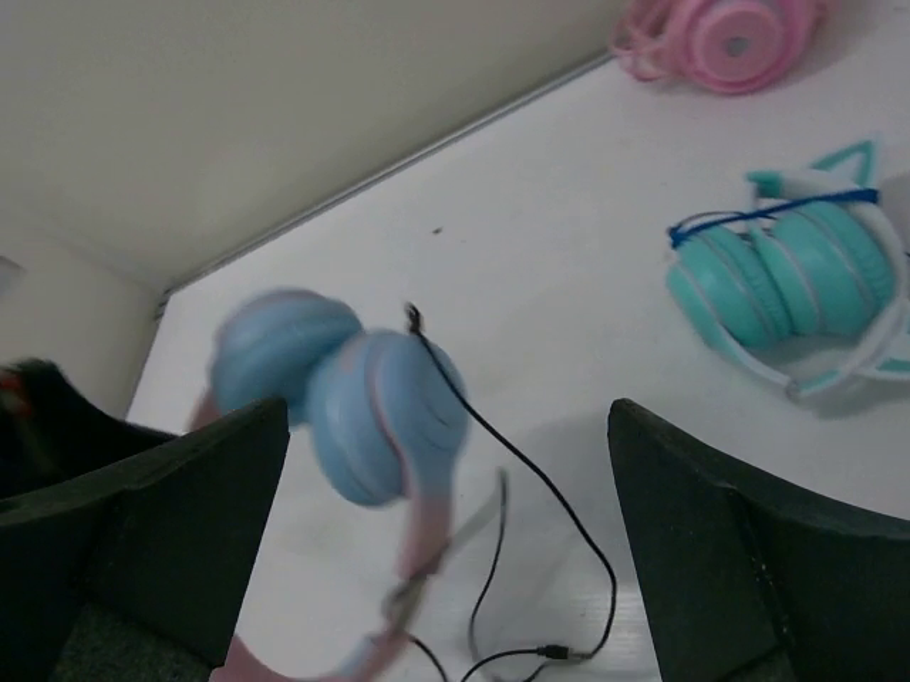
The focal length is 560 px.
Query: Seen from the wrist camera, is moving the cat ear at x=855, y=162 toward the blue ear cup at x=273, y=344 a move to the right or to the left?
Result: left
Query: Vertical direction only, in the image: which way is the blue ear cup from the cat ear, up or down?
Result: down
